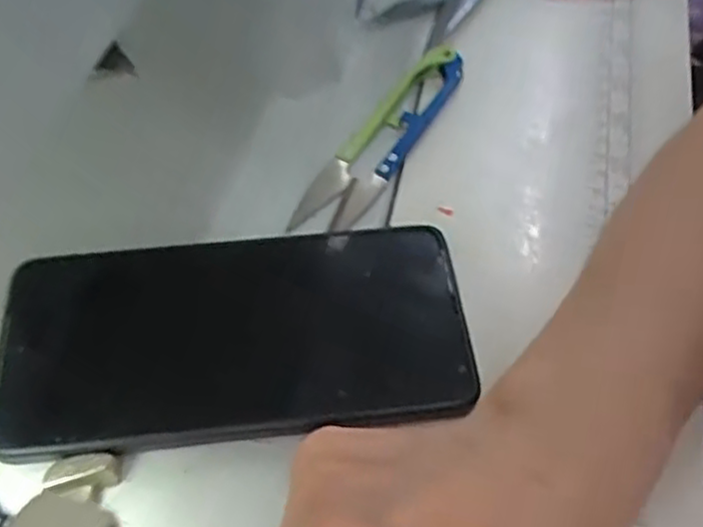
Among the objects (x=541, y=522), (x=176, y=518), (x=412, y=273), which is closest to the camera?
(x=541, y=522)

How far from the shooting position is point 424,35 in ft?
1.142

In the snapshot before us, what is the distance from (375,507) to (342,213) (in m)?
0.150

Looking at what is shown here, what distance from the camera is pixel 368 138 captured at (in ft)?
1.070

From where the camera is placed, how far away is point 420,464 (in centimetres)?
19.3

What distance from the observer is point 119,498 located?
239 mm

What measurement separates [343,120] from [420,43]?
0.056 meters

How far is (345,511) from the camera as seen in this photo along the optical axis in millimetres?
177

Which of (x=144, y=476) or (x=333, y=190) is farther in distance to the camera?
(x=333, y=190)

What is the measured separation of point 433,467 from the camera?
0.633 ft

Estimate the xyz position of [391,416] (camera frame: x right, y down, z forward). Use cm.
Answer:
(1.3, 5.1, 24.5)

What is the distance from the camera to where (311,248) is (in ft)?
0.927

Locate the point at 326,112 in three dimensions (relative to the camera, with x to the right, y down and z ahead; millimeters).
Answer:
(-11, -68, 328)

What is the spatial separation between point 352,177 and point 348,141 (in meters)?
0.020

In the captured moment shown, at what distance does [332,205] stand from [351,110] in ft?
0.171

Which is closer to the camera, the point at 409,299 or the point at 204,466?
the point at 204,466

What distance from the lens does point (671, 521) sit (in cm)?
23.4

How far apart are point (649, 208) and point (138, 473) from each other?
228mm

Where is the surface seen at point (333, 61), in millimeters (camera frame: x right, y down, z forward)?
(-8, -91, 331)

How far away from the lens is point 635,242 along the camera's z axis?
1.006 feet

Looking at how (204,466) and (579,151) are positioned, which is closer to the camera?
(204,466)

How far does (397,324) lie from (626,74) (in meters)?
0.178

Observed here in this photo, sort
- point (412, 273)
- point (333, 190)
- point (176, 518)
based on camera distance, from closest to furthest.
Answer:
point (176, 518), point (412, 273), point (333, 190)
